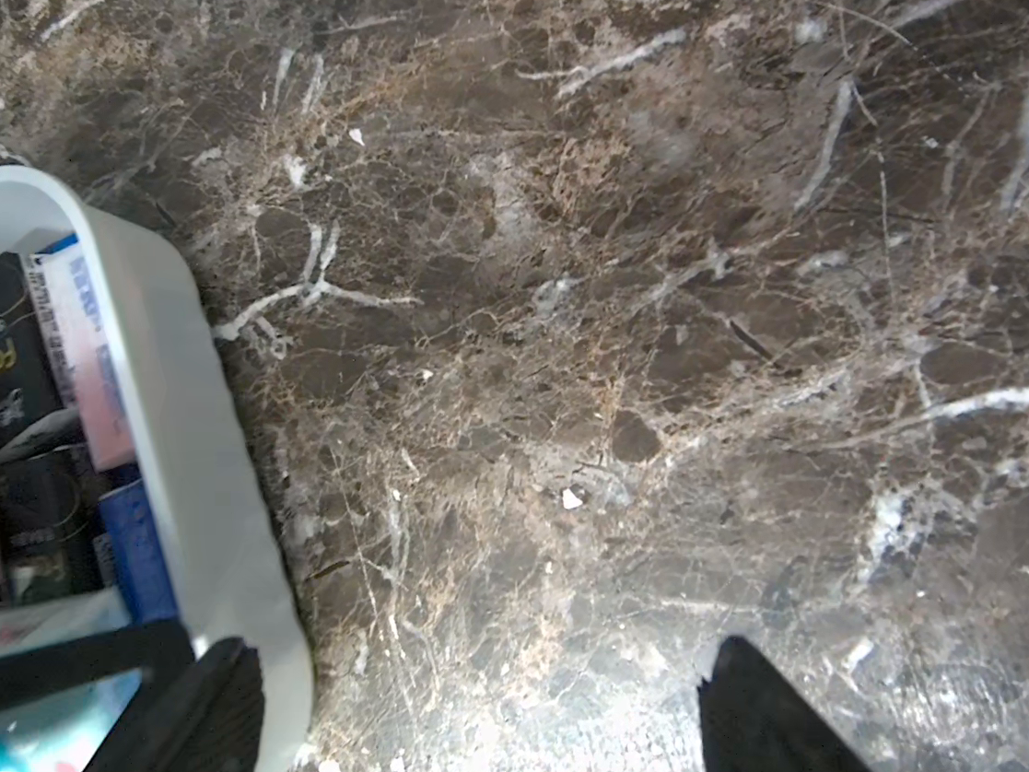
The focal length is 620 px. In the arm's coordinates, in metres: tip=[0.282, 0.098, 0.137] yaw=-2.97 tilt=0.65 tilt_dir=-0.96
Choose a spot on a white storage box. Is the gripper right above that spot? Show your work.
White storage box: at (11, 209)
Spot straight below the gripper: (587, 506)
Gap right in the image ~ -0.219 m
Gap up in the image ~ 0.101 m
Image right, in the arm's axes = (cos(yaw), sin(yaw)) = (cos(-2.97), sin(-2.97)) = (-0.985, -0.171)
Image up, in the arm's axes = (-sin(yaw), cos(yaw)) = (0.171, -0.985)
Move = gap right * image right + gap up * image up = -0.219 * (-0.985, -0.171) + 0.101 * (0.171, -0.985) = (0.233, -0.062) m
New position = tip + move = (0.282, 0.098) + (0.233, -0.062) = (0.515, 0.036) m
Distance to move = sqrt(0.233**2 + (-0.062)**2) = 0.241 m
Lined up (within 0.02 m)? 0.241 >= 0.02, so no
